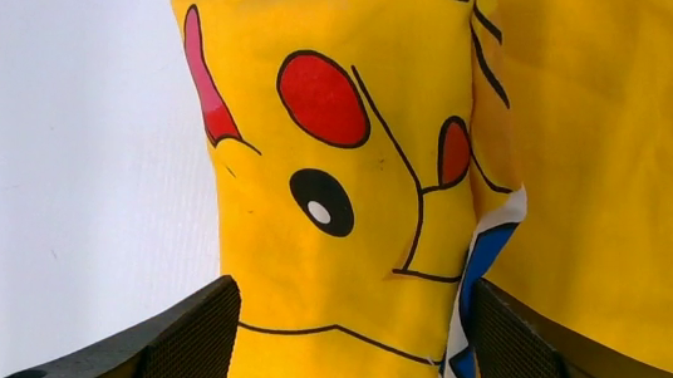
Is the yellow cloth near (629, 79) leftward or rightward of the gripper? right
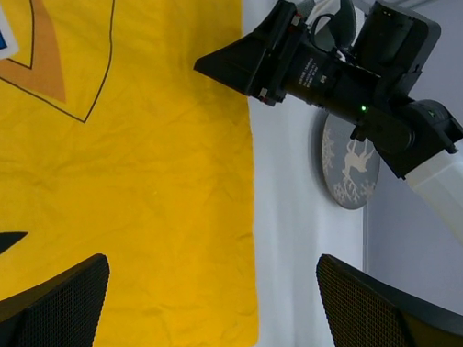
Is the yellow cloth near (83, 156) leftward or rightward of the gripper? left
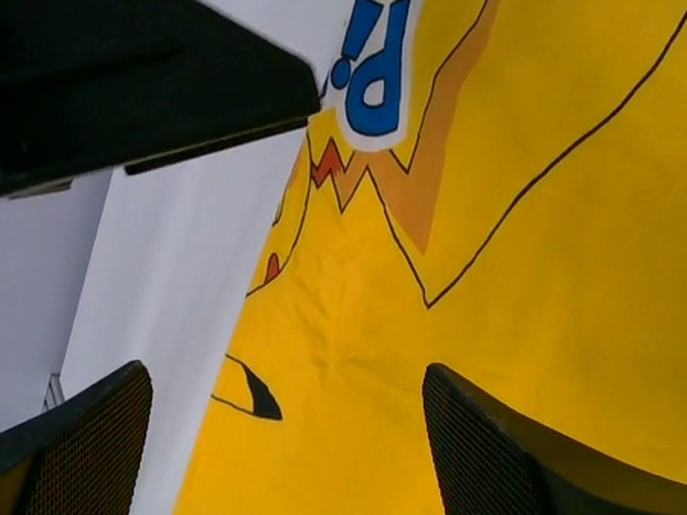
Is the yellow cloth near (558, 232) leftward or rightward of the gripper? right
